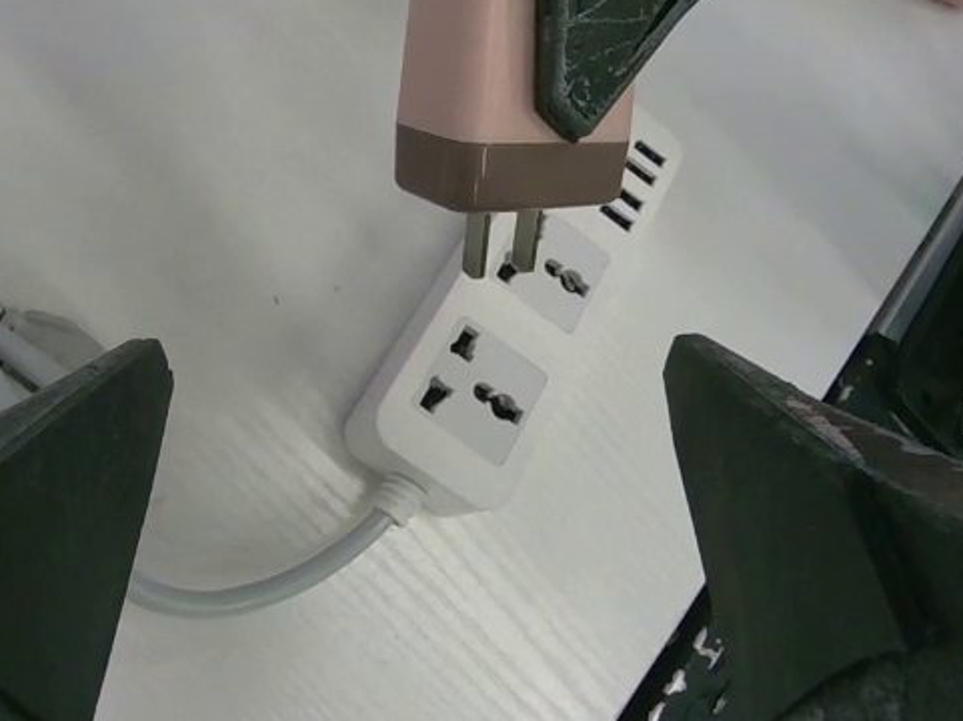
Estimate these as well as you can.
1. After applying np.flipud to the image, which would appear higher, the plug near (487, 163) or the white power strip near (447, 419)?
the white power strip
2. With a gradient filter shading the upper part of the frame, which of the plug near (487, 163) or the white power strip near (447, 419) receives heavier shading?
the plug
